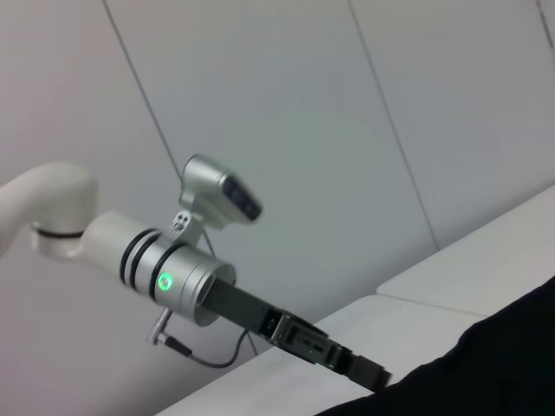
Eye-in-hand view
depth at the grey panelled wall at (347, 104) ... 901mm
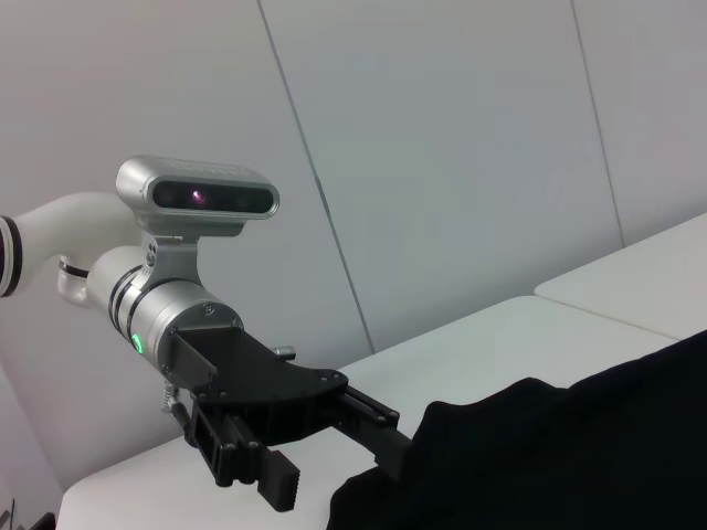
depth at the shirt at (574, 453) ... 481mm
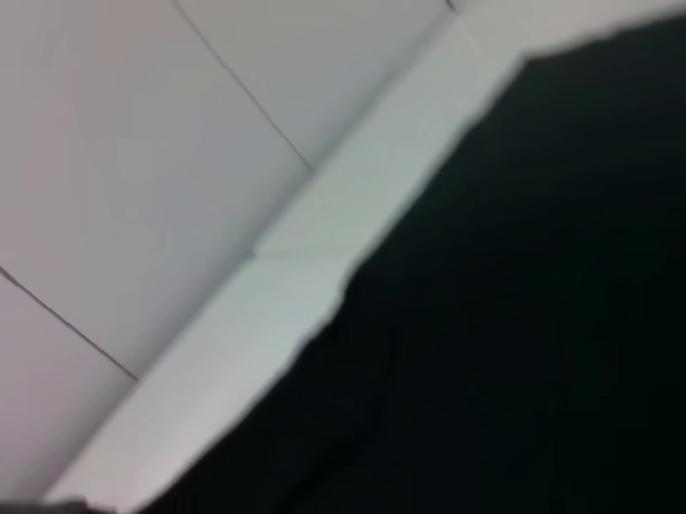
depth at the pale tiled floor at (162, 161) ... 842mm
